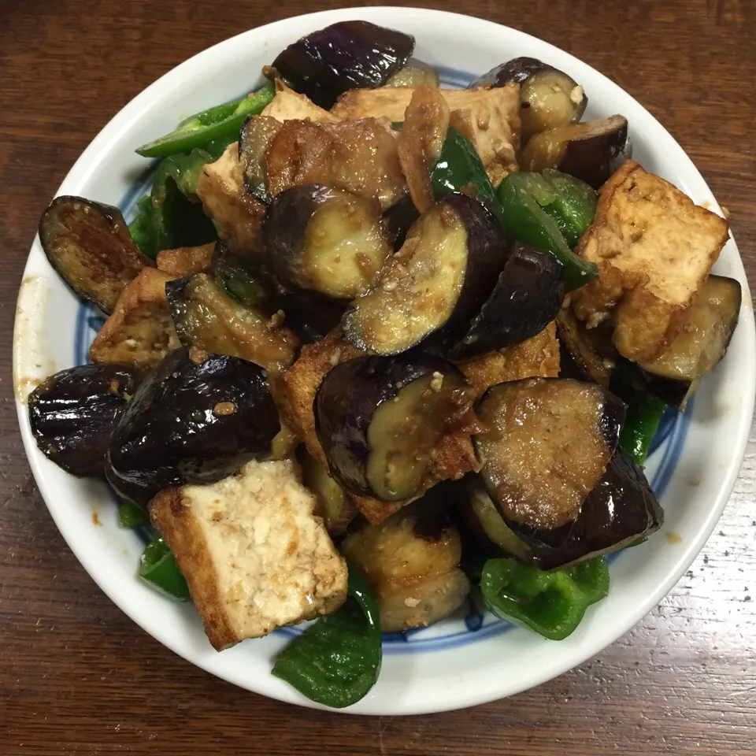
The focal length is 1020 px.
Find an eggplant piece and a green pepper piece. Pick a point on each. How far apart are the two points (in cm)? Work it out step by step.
Eggplant piece: at (191, 424), depth ≈ 27.4 cm
Green pepper piece: at (337, 651), depth ≈ 30.2 cm
Difference in the image plane ≈ 7.9 cm
Depth difference = 30.2 − 27.4 = 2.8 cm
Total distance = √(difference in the image plane² + depth difference²) = √(7.9² + 2.8²) = 8.4 cm
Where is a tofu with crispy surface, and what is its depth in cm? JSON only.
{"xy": [646, 261], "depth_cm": 29.6}
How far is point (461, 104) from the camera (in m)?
0.306
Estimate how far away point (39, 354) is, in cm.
31.8
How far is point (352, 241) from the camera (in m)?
0.276
